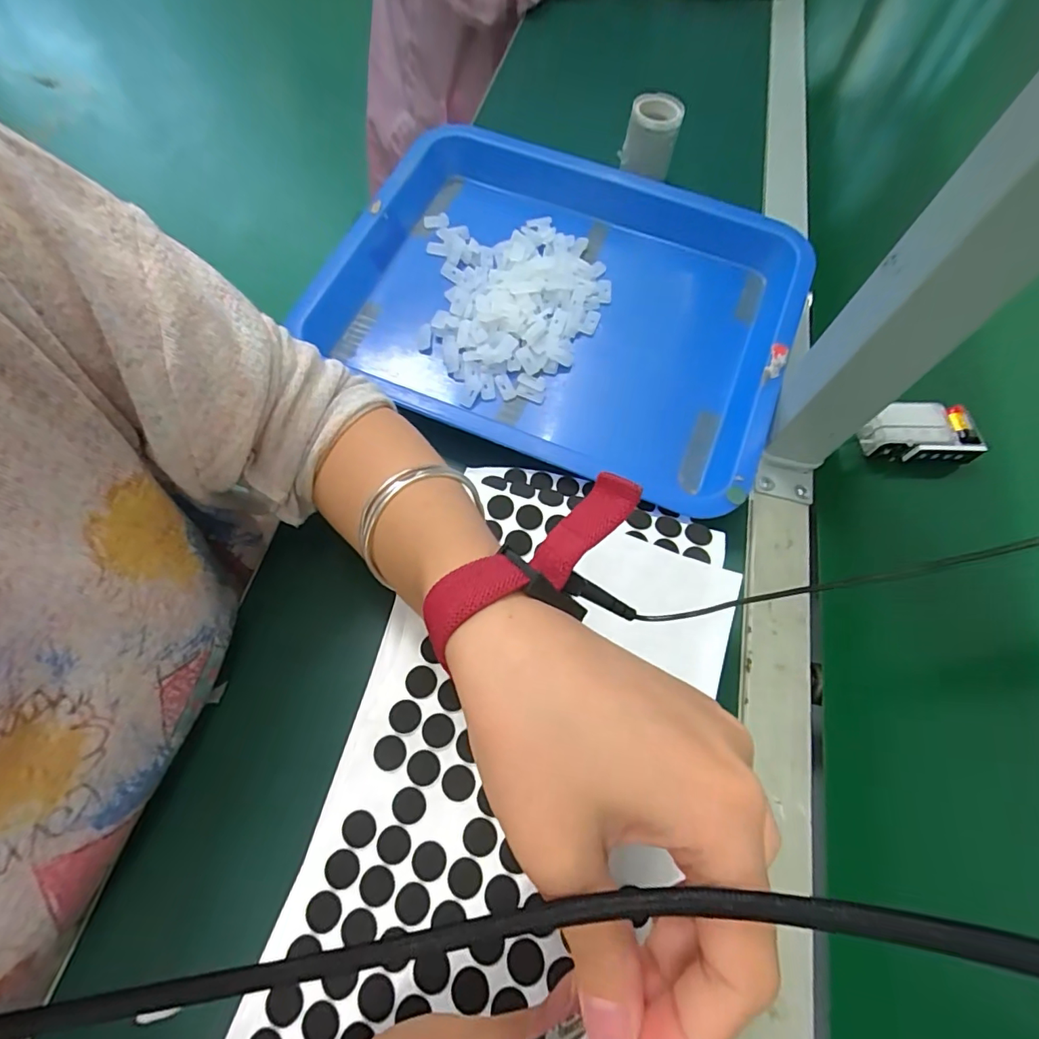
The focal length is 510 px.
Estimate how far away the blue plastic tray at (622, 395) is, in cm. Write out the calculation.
Opposite edges: (345, 235), (779, 396)
Actual size ≈ 34.5 cm
Size in pixels = √((779 − 345)² + (396 − 235)²) = 463 px
Depth = focal length × actual size ÷ size in pixels = 510 × 34.5 ÷ 463 = 38.0 cm
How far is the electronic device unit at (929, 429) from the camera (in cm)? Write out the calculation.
Opposite edges: (856, 435), (982, 438)
Actual size ≈ 9.1 cm
Size in pixels = √((982 − 856)² + (438 − 435)²) = 126 px
Depth = focal length × actual size ÷ size in pixels = 510 × 9.1 ÷ 126 = 36.8 cm
